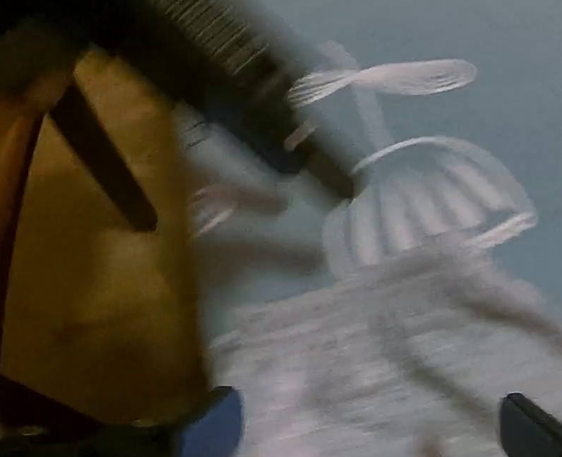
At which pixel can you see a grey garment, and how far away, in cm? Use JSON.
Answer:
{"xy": [390, 349], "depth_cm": 20.2}

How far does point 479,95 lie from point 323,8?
12.7 centimetres

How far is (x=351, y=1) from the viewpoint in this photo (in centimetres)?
33.9

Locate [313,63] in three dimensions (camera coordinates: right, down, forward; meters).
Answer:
(0.017, -0.101, 0.311)

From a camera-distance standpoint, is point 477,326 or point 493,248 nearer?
point 477,326

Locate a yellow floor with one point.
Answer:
(121, 286)

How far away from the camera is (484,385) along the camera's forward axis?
0.190 metres

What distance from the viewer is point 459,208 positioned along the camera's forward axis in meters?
0.249

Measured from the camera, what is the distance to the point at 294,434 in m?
0.195

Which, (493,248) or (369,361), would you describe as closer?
(369,361)

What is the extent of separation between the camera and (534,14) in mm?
317

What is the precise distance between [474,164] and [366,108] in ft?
0.225

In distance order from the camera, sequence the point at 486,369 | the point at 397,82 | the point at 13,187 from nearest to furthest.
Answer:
the point at 486,369
the point at 397,82
the point at 13,187

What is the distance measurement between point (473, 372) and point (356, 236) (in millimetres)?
88

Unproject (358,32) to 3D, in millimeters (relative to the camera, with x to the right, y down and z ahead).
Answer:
(46, -127, 321)

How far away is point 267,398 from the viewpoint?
200 millimetres

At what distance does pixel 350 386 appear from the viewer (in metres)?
0.203

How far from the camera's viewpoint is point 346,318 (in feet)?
0.674

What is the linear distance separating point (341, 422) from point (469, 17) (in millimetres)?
272
